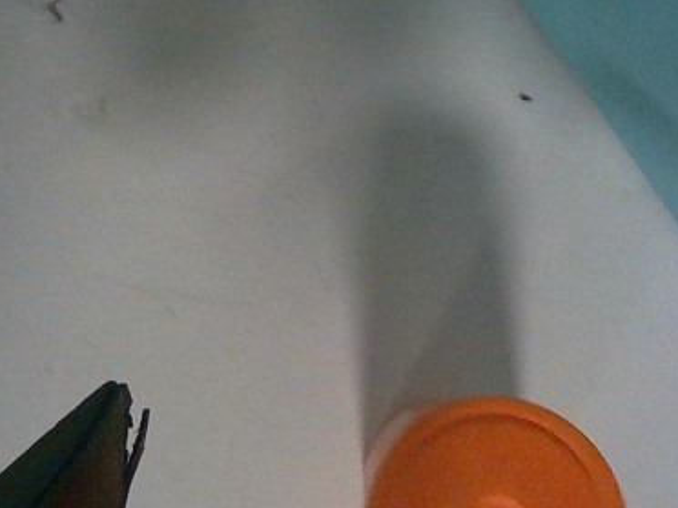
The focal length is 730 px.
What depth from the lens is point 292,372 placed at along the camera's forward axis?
20.2 centimetres

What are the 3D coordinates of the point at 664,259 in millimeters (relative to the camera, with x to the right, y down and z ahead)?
(96, 1, 214)

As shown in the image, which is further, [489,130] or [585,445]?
[489,130]

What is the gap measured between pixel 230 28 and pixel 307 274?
8.0cm

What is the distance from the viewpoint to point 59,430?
0.09 m

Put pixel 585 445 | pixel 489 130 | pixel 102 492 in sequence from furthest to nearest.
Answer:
pixel 489 130 > pixel 585 445 > pixel 102 492

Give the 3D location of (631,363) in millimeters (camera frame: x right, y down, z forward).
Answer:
(83, 31, 208)

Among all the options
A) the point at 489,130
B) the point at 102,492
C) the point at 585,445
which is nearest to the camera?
the point at 102,492

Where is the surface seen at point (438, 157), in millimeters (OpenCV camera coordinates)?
(30, -29, 216)

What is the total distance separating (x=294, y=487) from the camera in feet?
0.65

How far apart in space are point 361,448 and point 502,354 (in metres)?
0.05

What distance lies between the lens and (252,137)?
215 millimetres

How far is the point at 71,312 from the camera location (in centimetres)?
20.4

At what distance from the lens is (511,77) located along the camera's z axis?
0.22 m

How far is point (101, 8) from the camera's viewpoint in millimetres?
221

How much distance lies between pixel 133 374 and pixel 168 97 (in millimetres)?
82

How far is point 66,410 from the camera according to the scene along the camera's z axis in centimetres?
19.9

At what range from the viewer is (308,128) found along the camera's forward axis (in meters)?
0.22

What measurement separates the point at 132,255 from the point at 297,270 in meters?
0.05

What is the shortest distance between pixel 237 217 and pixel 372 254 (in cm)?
4.0

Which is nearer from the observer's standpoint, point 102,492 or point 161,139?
point 102,492

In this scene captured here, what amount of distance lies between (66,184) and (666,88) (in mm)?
165
